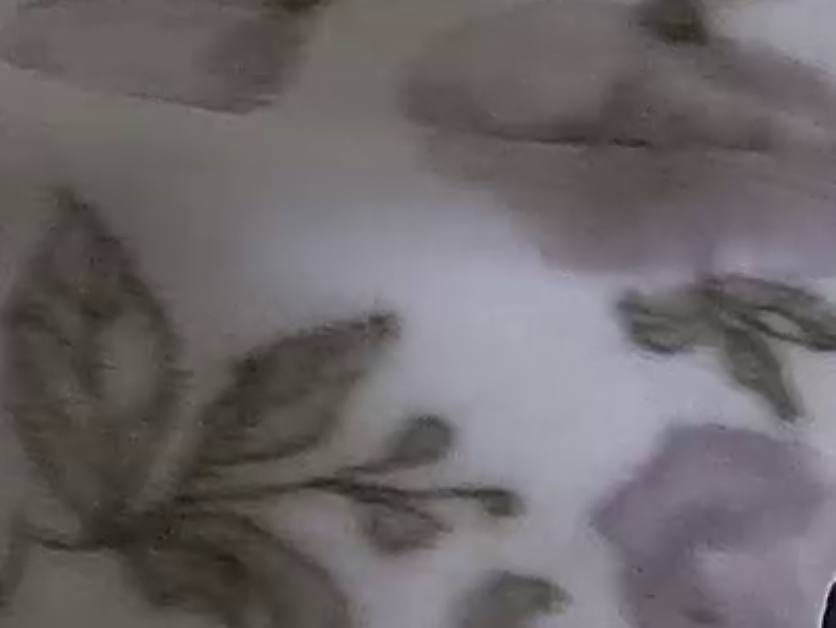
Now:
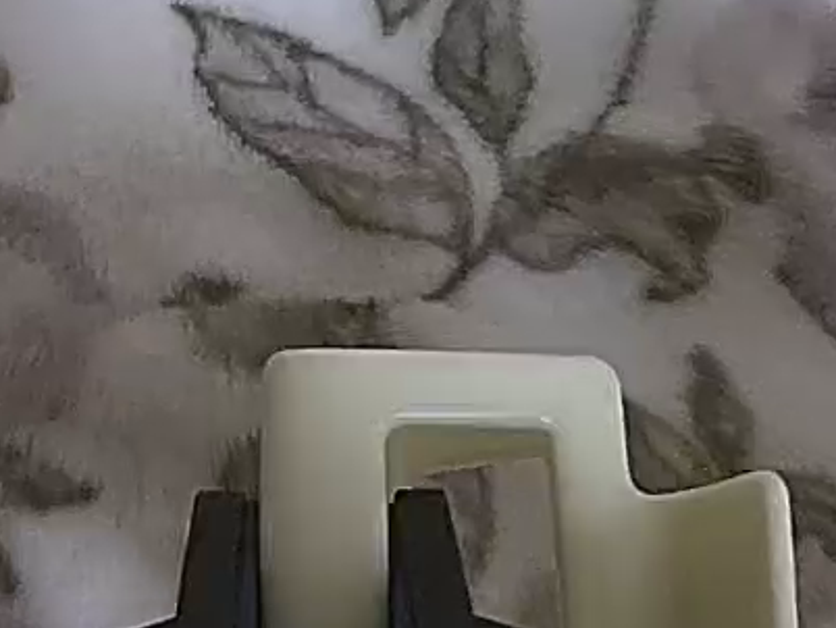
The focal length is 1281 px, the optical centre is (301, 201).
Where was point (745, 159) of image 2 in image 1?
out of view
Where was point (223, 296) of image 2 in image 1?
out of view
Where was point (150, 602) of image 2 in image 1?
out of view
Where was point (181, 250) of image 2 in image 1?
out of view
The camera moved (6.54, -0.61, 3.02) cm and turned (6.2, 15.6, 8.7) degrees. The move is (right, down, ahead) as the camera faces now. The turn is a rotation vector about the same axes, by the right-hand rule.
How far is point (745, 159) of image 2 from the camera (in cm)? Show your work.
In image 1: out of view, so can't triangulate
Estimated depth ≈ 19.8 cm
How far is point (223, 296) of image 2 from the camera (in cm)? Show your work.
In image 1: out of view, so can't triangulate
Estimated depth ≈ 17.8 cm
